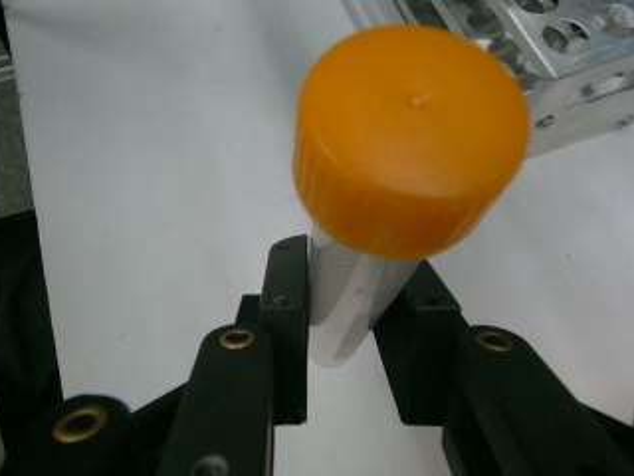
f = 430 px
- How far do you reckon the point at (x=4, y=342) is from the point at (x=385, y=405), in centimeters? Roughly is fine. Spell it out.
- twenty-eight centimetres
- From this vantage point, how far off is the point at (x=159, y=181), in centimeters? Roughly is fine. Spell it out.
- twenty-four centimetres
- The orange cap seen at (x=413, y=139) closer than 10 centimetres to the lens?
- yes
